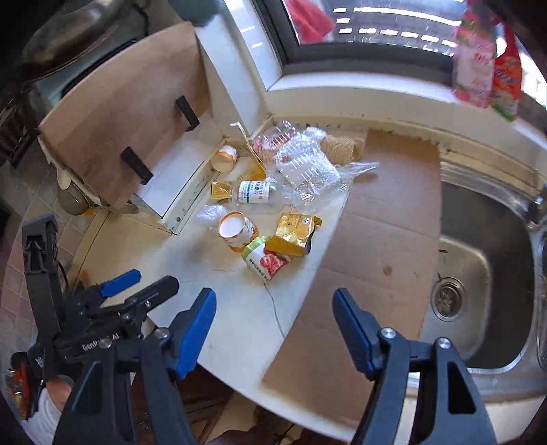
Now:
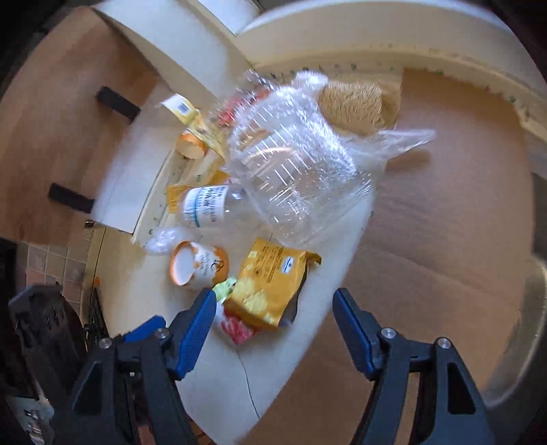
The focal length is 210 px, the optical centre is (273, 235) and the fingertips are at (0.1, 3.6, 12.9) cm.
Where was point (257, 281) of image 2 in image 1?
[289, 228]
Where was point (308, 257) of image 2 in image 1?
[315, 221]
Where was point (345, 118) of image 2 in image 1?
[334, 156]
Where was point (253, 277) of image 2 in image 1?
[286, 226]
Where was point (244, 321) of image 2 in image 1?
[278, 255]
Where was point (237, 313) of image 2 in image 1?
[274, 249]
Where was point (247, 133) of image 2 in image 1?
[285, 154]
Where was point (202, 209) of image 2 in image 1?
[254, 191]
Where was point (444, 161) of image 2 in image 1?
[387, 177]
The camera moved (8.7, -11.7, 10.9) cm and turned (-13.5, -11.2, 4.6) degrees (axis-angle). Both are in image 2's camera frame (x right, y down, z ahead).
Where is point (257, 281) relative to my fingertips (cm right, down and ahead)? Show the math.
Match in image 1: (289, 228)
Lens distortion: small
Without the rotation = (289, 228) rotated by (13.5, 11.2, -4.6) degrees = (330, 173)
Disparity in y = 173 - 281 = -108 px
Pixels from centre = 173 - 235 = -62 px
Depth = (focal length * move down - pixels from centre * move ahead) / disparity = (210 * (-11.7) - (-62) * 10.9) / (-108) = (-2457 - (-675.8)) / (-108) = -1781.2 / (-108) = 16.5 cm
Right of the camera = (x - centre x) * depth / focal length = (257 - 273) * 16.5 / 210 = -1.3 cm
Down from the camera = (y - centre y) * depth / focal length = (281 - 235) * 16.5 / 210 = 3.6 cm
Offset = (right, down, depth) - fingertips = (-1.3, 3.6, 16.5) - (0.1, 3.6, 12.9) = (-1.4, 0.0, 3.6) cm
If I closed now, would that point be between the fingertips? no
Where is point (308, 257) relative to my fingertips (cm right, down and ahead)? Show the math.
Match in image 1: (315, 221)
Lens distortion: small
Without the rotation = (315, 221) rotated by (13.5, 11.2, -4.6) degrees = (360, 161)
Disparity in y = 161 - 257 = -96 px
Pixels from centre = 161 - 235 = -74 px
Depth = (focal length * move down - pixels from centre * move ahead) / disparity = (210 * (-11.7) - (-74) * 10.9) / (-96) = (-2457 - (-806.6)) / (-96) = -1650.4 / (-96) = 17.2 cm
Right of the camera = (x - centre x) * depth / focal length = (308 - 273) * 17.2 / 210 = 2.9 cm
Down from the camera = (y - centre y) * depth / focal length = (257 - 235) * 17.2 / 210 = 1.8 cm
Offset = (right, down, depth) - fingertips = (2.9, 1.8, 17.2) - (0.1, 3.6, 12.9) = (2.8, -1.8, 4.3) cm
If I closed now, would that point be between the fingertips? no
